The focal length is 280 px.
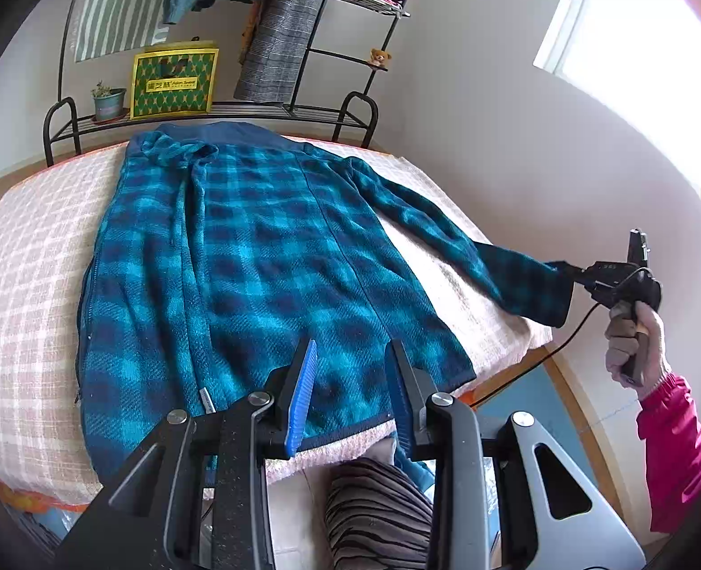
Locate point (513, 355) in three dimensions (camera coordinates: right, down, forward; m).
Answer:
(0.274, 0.119, 0.398)

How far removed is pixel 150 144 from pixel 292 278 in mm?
418

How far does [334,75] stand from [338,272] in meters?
1.487

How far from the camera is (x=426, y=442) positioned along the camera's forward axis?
65 millimetres

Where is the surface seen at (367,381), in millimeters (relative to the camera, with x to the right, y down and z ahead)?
(15, 86, 237)

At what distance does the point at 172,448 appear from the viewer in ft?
0.175

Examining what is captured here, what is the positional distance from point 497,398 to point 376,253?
0.644 metres

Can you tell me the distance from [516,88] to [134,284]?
139.8 centimetres

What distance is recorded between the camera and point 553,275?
38.4 cm

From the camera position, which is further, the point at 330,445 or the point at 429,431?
the point at 330,445

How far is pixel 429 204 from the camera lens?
18.88 inches

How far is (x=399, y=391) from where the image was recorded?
0.086 m

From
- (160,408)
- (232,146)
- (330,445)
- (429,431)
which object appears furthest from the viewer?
(232,146)

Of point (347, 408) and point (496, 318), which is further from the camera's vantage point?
point (496, 318)

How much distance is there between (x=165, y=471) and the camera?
4.6 cm

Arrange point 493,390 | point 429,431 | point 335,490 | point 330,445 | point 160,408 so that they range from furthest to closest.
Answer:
point 493,390
point 335,490
point 330,445
point 160,408
point 429,431

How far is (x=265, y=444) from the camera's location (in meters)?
0.066

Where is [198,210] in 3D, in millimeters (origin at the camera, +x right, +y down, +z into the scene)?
(-185, -89, 291)

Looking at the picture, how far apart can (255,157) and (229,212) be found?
184 millimetres

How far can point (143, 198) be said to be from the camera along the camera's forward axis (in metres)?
0.283

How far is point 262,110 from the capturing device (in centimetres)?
100.5

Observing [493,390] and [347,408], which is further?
[493,390]

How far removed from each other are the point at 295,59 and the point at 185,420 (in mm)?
1144
